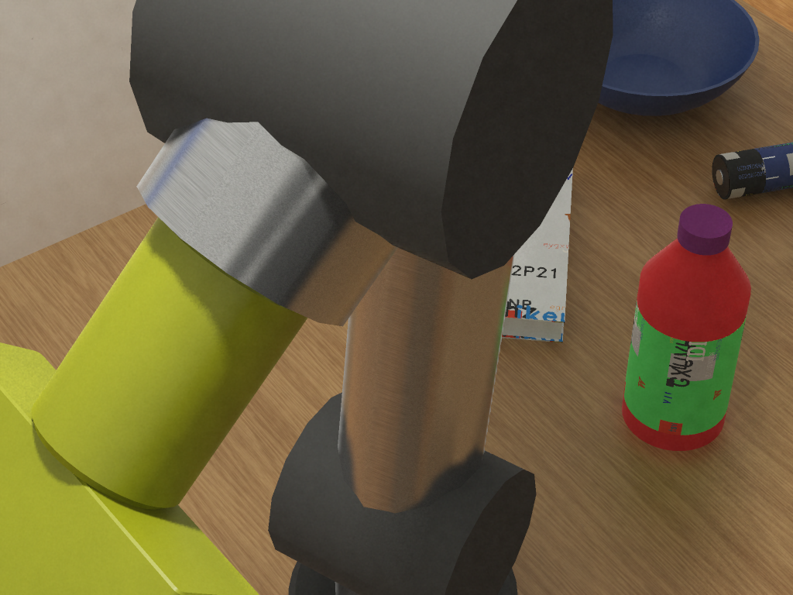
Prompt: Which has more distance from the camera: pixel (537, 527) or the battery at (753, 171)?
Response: battery at (753, 171)

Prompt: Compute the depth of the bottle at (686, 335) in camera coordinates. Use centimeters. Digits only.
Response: 96.4

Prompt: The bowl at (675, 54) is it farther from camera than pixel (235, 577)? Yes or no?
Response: Yes.

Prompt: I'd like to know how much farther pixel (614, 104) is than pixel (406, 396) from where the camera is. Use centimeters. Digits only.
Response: 46.9

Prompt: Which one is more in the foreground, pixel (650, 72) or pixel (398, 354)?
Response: pixel (398, 354)

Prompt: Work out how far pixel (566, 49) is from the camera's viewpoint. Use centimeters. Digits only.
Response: 46.5

